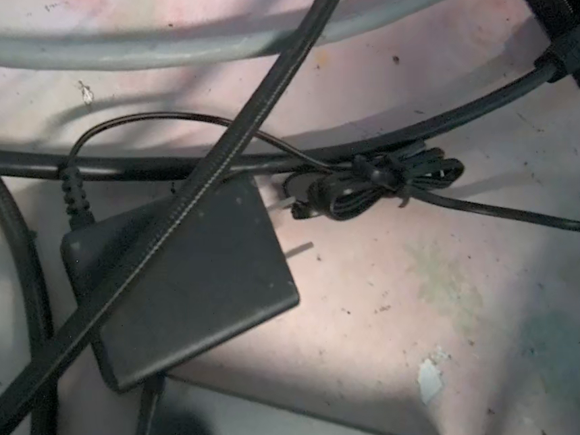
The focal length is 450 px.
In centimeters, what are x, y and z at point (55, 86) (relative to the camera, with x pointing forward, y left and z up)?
(11.5, 6.6, 3.4)

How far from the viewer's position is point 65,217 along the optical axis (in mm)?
111

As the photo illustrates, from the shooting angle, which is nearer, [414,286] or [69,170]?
[69,170]

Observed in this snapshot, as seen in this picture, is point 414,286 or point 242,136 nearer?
point 242,136

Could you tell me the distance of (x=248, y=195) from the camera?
116mm

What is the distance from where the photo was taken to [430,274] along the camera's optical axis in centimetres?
17.6

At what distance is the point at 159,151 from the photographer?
12.8cm

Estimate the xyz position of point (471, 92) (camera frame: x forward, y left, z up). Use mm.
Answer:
(204, -68, 47)

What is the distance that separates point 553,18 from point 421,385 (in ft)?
0.54

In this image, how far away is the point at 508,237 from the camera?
200mm

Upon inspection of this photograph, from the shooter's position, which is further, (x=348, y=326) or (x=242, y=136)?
(x=348, y=326)

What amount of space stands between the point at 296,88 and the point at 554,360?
13.5 centimetres

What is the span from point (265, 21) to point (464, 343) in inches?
4.88

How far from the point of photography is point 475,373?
0.586ft

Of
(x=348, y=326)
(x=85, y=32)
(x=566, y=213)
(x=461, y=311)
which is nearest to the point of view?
(x=85, y=32)

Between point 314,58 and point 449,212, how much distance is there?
72 millimetres

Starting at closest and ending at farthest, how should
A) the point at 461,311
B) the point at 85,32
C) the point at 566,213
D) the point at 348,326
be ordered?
the point at 85,32, the point at 348,326, the point at 461,311, the point at 566,213

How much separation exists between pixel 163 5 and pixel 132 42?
0.03m

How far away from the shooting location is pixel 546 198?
0.707ft

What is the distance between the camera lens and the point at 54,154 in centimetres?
10.6

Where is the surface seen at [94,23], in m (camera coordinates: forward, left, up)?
(0.123, 0.058, 0.054)

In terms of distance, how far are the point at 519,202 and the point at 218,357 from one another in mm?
139

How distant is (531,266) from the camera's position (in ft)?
0.67
